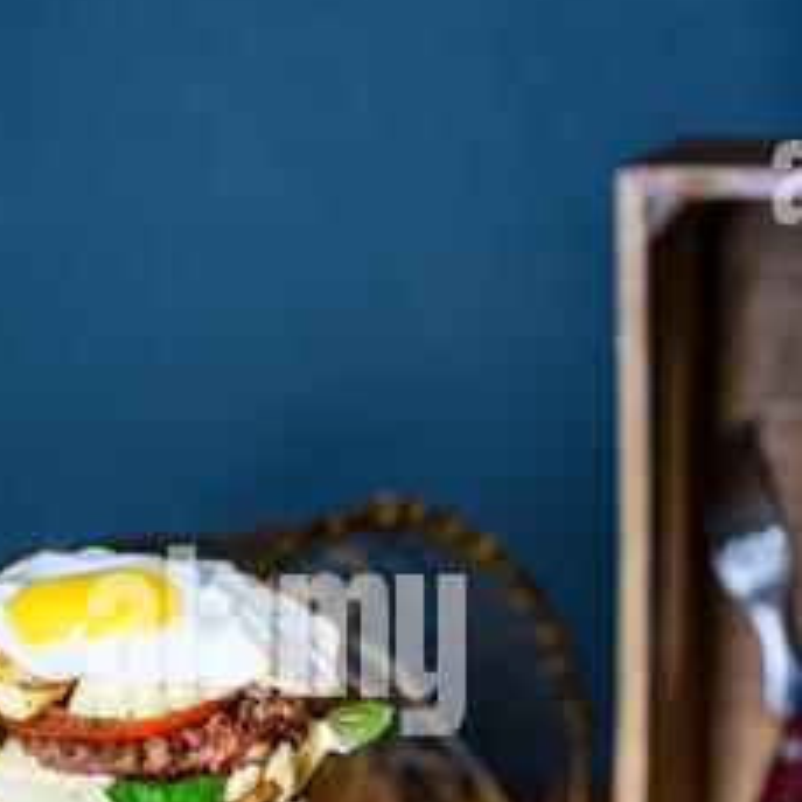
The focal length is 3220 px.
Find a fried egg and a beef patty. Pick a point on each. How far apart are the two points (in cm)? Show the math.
Fried egg: at (145, 628), depth: about 87.2 cm
Beef patty: at (183, 744), depth: about 86.4 cm
Gap across the image: about 3.3 cm
Depth gap = 87.2 - 86.4 = 0.8 cm
Straight-line distance = sqrt(gap across the image^2 + depth gap^2) = sqrt(3.3^2 + 0.8^2) = 3.4 cm
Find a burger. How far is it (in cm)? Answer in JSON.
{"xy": [120, 705], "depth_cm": 86.2}
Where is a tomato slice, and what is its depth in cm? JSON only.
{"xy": [113, 726], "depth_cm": 86.1}
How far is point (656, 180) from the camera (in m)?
0.990
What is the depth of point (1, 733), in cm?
87.1
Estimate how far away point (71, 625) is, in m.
0.870
